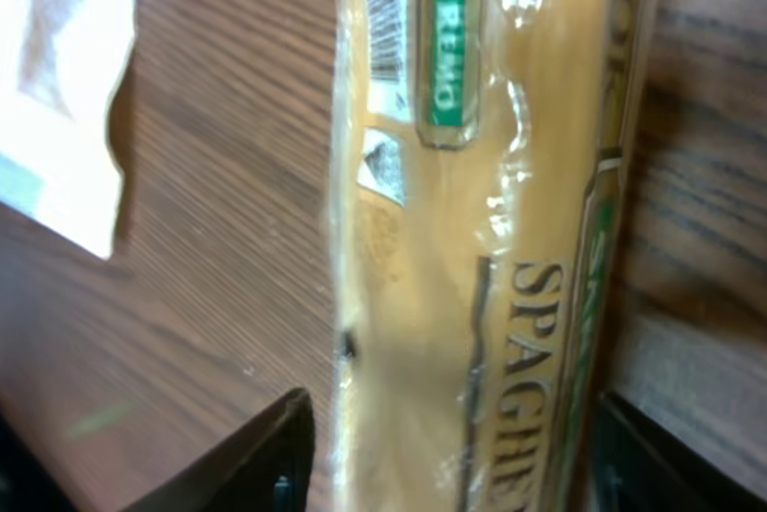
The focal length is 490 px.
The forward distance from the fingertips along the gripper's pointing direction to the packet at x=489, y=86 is 0.009 meters.
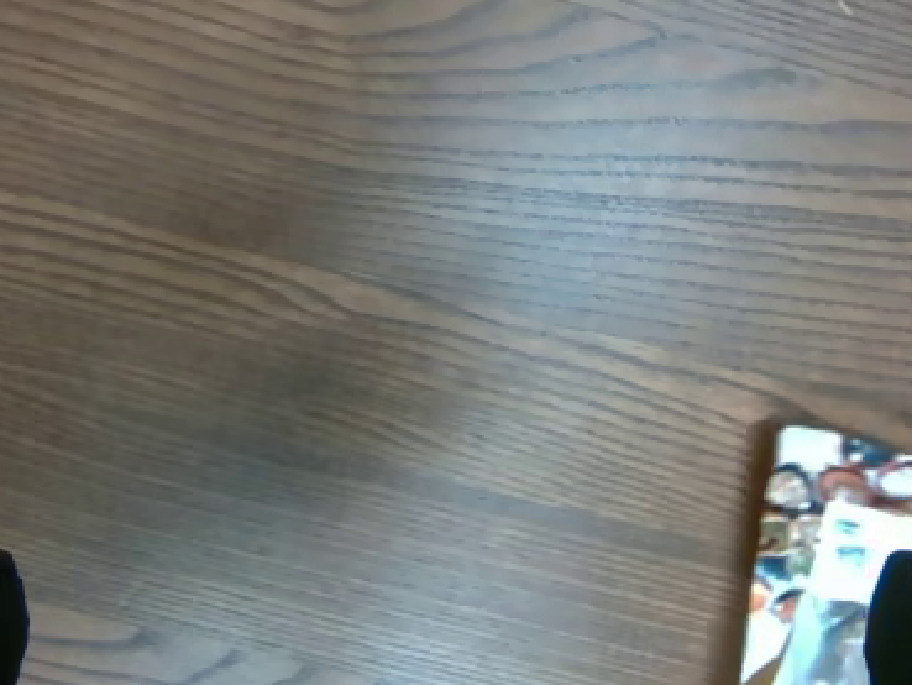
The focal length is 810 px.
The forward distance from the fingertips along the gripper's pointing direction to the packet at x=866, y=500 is 0.196 meters.
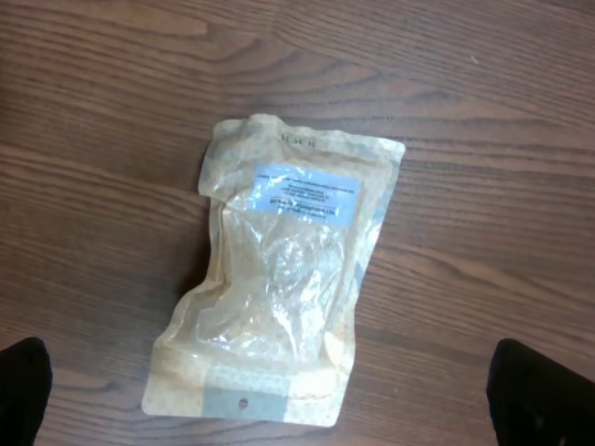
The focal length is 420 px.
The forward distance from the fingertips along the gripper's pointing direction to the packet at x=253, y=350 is 0.151 meters.
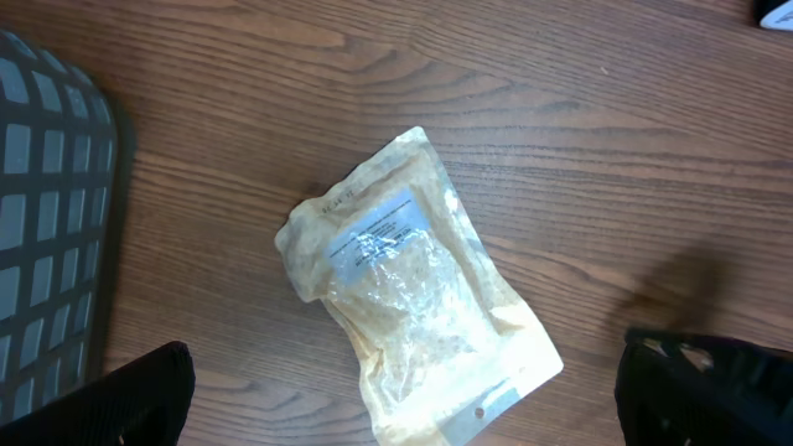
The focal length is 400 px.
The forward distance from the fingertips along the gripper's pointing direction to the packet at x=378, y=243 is 0.181 meters.
